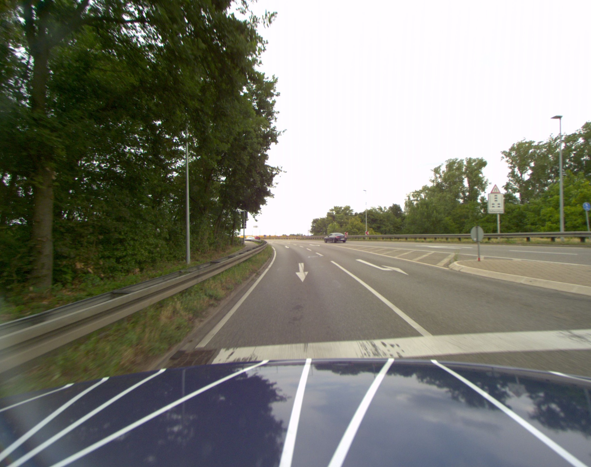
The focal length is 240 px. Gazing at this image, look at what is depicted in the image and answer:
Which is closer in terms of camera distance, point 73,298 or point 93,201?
point 73,298

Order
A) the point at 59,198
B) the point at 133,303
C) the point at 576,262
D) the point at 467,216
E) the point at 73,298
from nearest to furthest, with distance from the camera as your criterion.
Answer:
the point at 133,303, the point at 73,298, the point at 59,198, the point at 576,262, the point at 467,216

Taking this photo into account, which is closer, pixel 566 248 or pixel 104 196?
pixel 104 196

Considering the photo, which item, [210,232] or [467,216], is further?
[467,216]

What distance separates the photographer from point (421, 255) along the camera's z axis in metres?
13.6

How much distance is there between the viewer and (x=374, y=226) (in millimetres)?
58240

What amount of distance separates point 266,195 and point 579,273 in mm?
16607

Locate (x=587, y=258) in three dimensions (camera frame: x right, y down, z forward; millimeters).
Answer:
(12435, 1060, 9531)

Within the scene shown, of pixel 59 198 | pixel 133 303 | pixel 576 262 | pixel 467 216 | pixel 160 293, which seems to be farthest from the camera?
pixel 467 216

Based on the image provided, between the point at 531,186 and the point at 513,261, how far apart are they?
78145 millimetres

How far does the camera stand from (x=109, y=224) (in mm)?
7885

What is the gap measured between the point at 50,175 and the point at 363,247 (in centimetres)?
1955

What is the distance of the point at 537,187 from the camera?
59.5 meters

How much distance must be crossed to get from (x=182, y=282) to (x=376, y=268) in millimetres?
7293

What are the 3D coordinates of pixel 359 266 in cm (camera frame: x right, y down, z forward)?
(292, 146, 1074)

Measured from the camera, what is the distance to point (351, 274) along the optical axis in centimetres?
902

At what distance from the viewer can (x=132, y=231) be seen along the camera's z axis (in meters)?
9.22

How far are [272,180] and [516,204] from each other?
64.2 m

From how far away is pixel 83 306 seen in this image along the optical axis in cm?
568

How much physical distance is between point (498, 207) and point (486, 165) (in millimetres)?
58775

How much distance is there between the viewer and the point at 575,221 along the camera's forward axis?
38.8 m

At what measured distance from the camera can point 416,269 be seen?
30.1 ft

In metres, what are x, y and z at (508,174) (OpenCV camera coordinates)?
(61.35, -16.92, 66.24)
